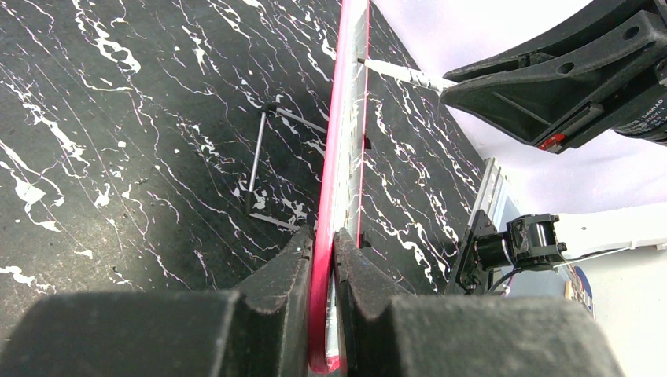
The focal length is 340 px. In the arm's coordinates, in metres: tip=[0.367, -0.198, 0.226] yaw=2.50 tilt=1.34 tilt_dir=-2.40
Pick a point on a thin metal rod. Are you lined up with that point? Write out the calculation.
Thin metal rod: at (281, 111)
Going straight down, the gripper lands at: (176, 283)
Offset right in the image ≈ 0.093 m
Offset up in the image ≈ 0.226 m
Image right, in the arm's axes = (cos(yaw), sin(yaw)) = (cos(2.50), sin(2.50)) = (-0.801, 0.598)
Image up, in the arm's axes = (-sin(yaw), cos(yaw)) = (-0.598, -0.801)
Move = offset right × image right + offset up × image up = 0.093 × (-0.801, 0.598) + 0.226 × (-0.598, -0.801) = (-0.210, -0.125) m
Goal = tip + move = (0.367, -0.198) + (-0.210, -0.125) = (0.157, -0.323) m
Distance to move = √((-0.210)² + (-0.125)²) = 0.244 m
Lined up (within 0.02 m)? 0.244 ≥ 0.02, so no
